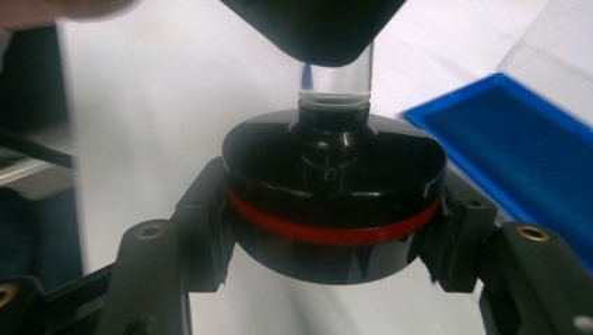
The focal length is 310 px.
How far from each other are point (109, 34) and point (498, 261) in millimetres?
342

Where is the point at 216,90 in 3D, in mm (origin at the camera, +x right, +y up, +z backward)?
(-60, 58, -227)

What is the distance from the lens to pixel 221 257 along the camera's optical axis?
0.08m

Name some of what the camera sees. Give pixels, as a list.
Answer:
- clear stem (334,87)

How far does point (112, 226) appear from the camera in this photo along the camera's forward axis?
0.16 metres

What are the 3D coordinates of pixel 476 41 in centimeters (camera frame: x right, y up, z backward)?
(15.2, 10.7, -25.5)

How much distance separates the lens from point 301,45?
0.05m

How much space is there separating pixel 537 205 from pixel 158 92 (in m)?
0.25

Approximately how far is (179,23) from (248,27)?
0.07 meters

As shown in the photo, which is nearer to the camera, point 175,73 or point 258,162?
point 258,162

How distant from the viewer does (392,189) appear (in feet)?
0.22

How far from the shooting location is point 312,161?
0.240 ft

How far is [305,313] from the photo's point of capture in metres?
0.13

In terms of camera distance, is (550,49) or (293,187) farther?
(550,49)

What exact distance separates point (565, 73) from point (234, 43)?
0.26 metres

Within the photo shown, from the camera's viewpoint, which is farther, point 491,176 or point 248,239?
point 491,176

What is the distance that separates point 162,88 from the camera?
231 mm

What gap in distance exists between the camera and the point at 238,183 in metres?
0.07
